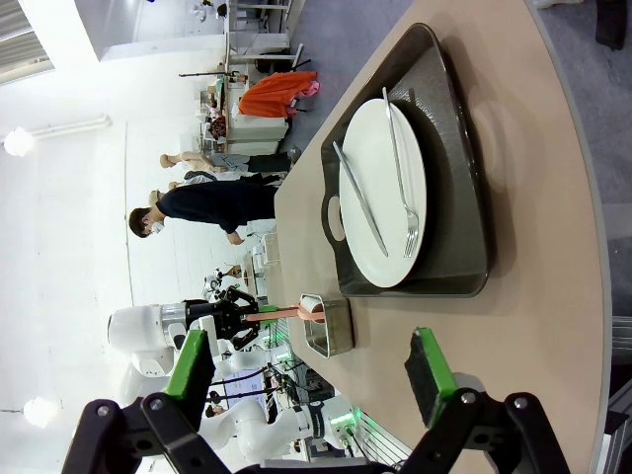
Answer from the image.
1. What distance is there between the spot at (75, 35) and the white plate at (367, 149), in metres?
3.91
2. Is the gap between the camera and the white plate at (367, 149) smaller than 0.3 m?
no
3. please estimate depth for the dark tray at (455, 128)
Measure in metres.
0.34
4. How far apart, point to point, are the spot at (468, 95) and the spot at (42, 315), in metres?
5.12
